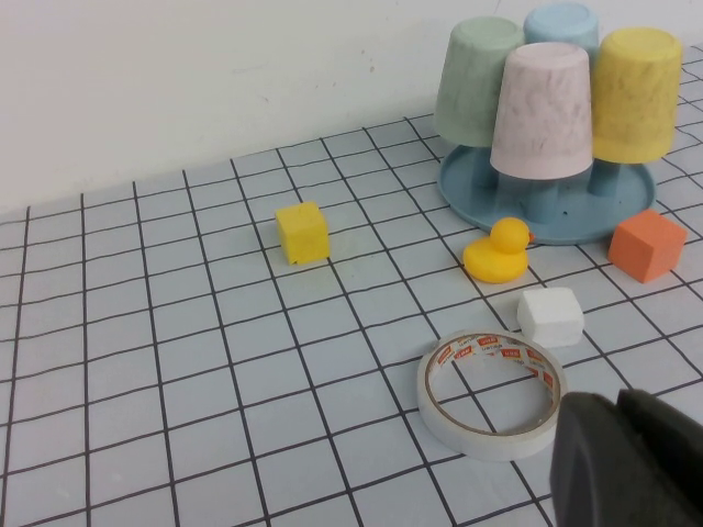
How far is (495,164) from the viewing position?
53.1 cm

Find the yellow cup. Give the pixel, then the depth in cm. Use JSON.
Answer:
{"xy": [637, 80], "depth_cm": 49.6}

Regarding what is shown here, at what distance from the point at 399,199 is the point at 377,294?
0.135 metres

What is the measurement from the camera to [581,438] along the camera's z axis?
0.098m

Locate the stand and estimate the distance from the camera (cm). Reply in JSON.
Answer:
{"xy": [571, 214], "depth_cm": 57.8}

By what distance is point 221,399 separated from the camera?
0.439 metres

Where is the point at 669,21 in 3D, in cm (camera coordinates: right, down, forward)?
(37.8, -29.9, 80.4)

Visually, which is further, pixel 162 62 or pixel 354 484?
pixel 162 62

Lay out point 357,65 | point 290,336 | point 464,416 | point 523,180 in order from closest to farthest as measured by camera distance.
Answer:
point 464,416 < point 290,336 < point 523,180 < point 357,65

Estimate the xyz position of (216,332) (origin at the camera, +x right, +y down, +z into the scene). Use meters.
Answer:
(-0.099, 0.045, 0.489)

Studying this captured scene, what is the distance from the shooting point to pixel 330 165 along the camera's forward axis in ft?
2.187

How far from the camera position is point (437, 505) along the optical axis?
37.3 centimetres

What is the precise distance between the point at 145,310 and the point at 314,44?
312 mm

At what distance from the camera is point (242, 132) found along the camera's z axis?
2.222 ft

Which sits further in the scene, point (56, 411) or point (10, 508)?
point (56, 411)

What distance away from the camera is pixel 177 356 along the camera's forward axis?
1.545ft

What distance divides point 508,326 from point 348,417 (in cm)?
13.8

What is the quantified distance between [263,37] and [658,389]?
452 mm

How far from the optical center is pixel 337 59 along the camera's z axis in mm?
671
